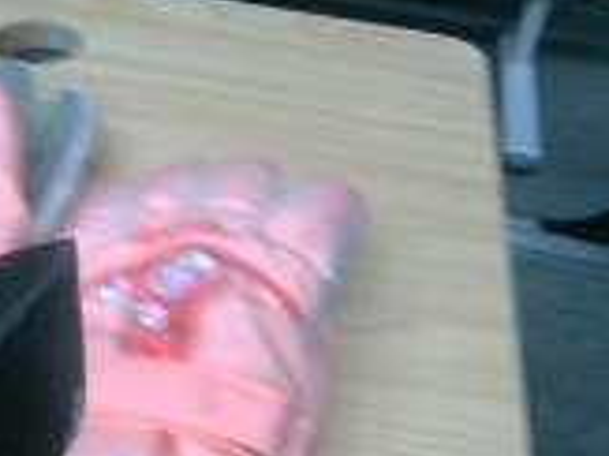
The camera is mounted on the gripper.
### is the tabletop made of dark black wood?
no, the tabletop is a light wood colour.

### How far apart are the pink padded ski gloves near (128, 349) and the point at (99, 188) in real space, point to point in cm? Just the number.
13.8

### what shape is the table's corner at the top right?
rounded

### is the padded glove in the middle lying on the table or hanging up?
it's lying on the table.

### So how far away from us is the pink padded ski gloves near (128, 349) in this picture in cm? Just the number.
23.2

